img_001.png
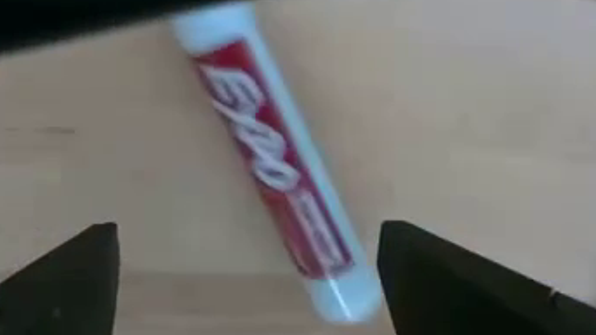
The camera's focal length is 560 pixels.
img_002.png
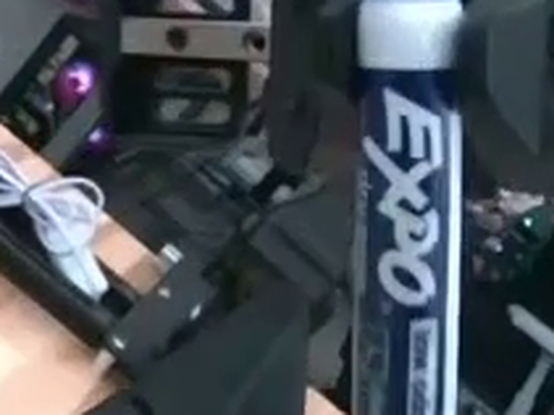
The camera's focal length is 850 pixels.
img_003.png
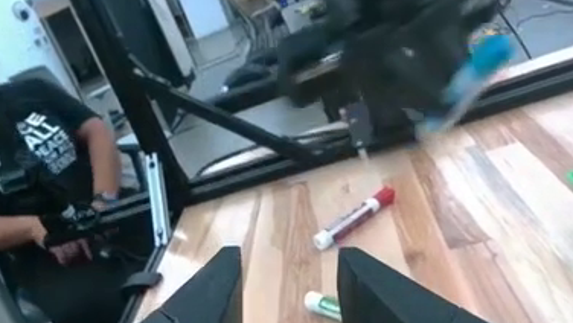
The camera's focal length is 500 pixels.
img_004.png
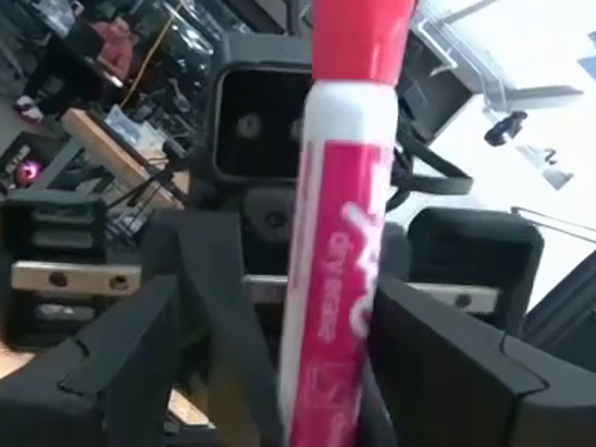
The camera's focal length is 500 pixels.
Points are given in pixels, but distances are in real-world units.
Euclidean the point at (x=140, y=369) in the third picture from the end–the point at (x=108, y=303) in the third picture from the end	7.0 cm.
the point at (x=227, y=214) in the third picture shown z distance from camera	74.6 cm.
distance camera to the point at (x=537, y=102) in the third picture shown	73.4 cm.
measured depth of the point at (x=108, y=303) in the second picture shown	65.5 cm.
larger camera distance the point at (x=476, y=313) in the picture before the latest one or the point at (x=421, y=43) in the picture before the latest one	The point at (x=476, y=313) in the picture before the latest one.
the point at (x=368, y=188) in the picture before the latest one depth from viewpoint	67.2 cm.
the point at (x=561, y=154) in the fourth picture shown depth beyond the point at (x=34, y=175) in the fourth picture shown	177.7 cm.
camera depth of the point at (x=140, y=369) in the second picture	60.6 cm.
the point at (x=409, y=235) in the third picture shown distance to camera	54.4 cm.
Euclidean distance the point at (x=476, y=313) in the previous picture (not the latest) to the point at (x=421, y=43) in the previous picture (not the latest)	22.4 cm.
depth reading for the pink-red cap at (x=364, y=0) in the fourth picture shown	8.4 cm.
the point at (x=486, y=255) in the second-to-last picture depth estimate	47.6 cm.
